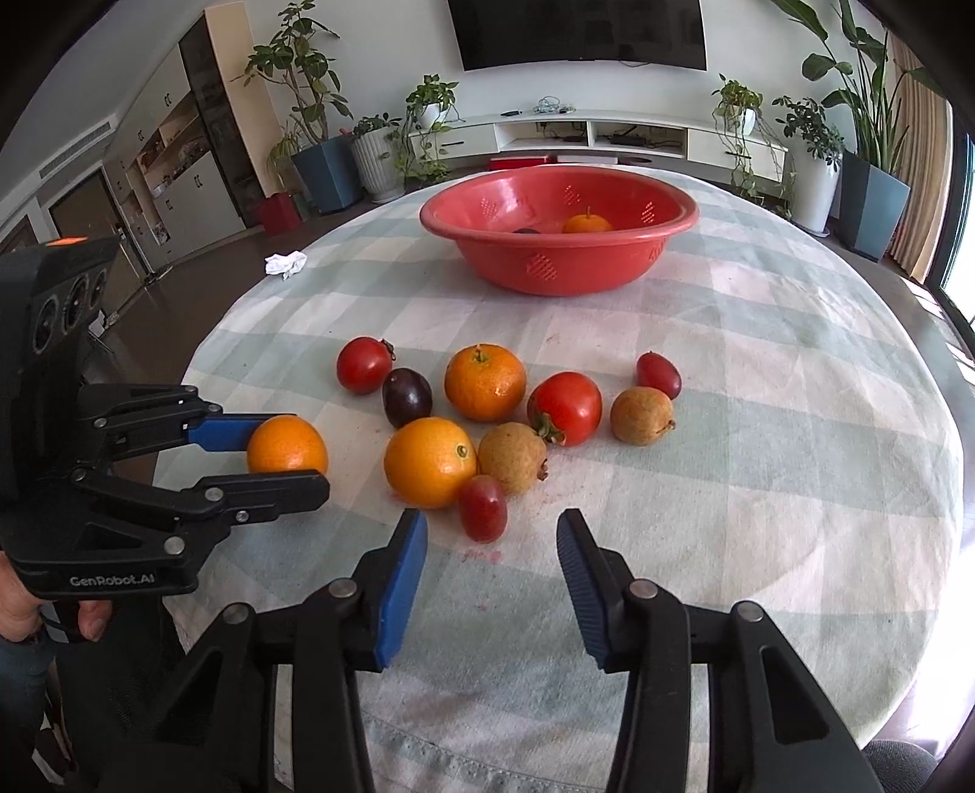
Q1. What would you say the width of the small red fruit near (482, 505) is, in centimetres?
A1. 1.7 centimetres.

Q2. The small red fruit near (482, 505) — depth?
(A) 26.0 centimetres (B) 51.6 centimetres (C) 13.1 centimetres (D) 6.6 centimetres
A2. (C) 13.1 centimetres

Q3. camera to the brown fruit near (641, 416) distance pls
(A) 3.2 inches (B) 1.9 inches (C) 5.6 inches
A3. (C) 5.6 inches

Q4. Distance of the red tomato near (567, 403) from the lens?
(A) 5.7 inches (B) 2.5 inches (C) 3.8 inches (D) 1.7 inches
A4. (A) 5.7 inches

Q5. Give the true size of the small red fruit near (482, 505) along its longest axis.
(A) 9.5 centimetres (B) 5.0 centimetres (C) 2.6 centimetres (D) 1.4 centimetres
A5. (C) 2.6 centimetres

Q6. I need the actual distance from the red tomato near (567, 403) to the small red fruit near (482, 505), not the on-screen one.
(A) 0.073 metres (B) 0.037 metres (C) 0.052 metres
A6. (C) 0.052 metres

